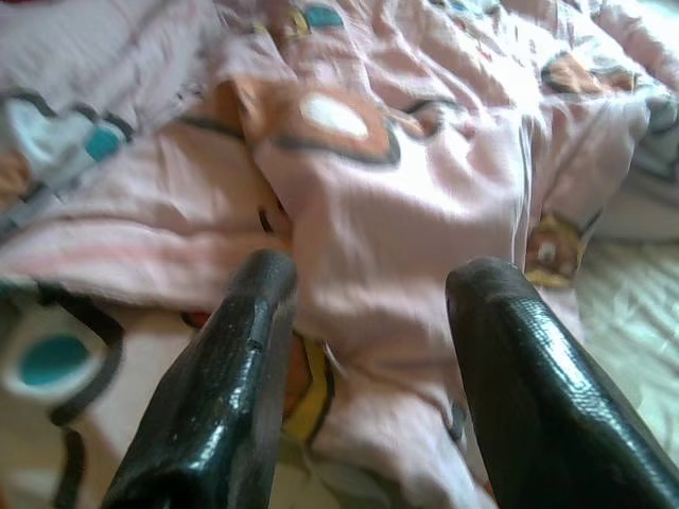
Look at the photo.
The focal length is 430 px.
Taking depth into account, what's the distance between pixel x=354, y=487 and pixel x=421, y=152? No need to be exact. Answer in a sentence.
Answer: The straight-line distance between pixel x=354, y=487 and pixel x=421, y=152 is 20 centimeters.
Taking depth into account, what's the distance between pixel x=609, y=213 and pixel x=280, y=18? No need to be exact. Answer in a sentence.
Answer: The straight-line distance between pixel x=609, y=213 and pixel x=280, y=18 is 41 centimeters.
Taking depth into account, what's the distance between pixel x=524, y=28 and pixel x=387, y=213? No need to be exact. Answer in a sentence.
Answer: The straight-line distance between pixel x=524, y=28 and pixel x=387, y=213 is 66 centimeters.
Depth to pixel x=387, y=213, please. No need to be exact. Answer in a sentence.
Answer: Pixel x=387, y=213 lies at roughly 21 centimeters from the camera.
